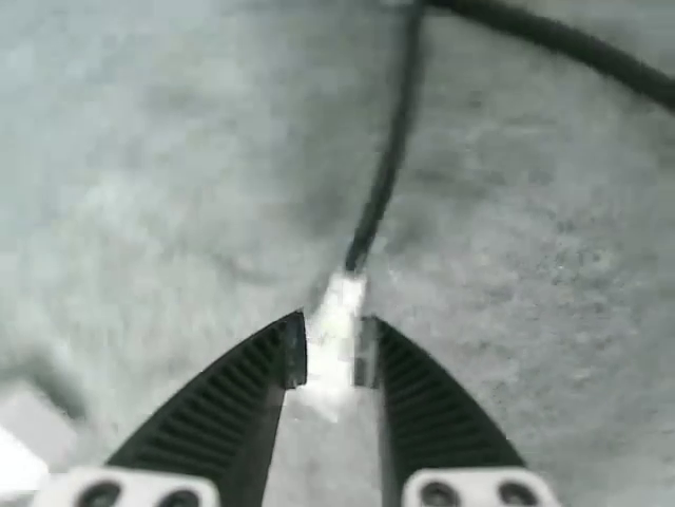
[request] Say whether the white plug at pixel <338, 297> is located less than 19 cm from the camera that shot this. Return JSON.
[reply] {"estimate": true}
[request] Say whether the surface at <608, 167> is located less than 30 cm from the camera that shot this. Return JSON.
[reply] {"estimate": true}
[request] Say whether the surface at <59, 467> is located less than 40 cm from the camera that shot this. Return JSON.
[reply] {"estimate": true}
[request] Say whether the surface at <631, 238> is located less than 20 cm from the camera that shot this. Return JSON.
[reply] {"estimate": true}
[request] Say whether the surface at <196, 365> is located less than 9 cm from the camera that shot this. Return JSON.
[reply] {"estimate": false}
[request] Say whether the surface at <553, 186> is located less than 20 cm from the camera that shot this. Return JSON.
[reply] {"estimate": true}
